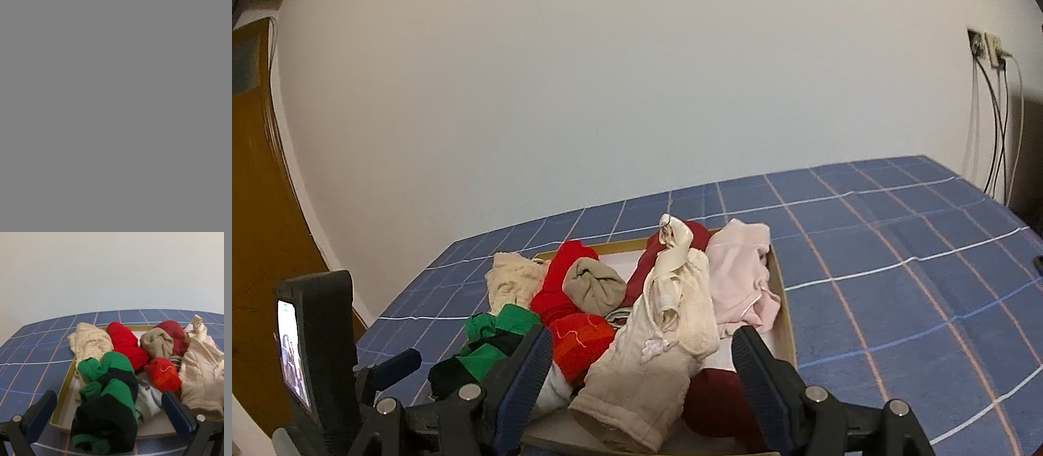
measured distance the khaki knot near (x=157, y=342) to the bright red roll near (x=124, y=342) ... 6 cm.
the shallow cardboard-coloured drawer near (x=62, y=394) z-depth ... 17 cm.
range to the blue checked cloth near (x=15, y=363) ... 28 cm.
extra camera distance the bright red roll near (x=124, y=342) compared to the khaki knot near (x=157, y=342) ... 4 cm.
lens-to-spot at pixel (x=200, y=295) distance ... 47 cm.
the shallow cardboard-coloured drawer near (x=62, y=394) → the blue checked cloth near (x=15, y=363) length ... 24 cm.
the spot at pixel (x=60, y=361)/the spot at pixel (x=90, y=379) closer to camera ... The spot at pixel (x=90, y=379).
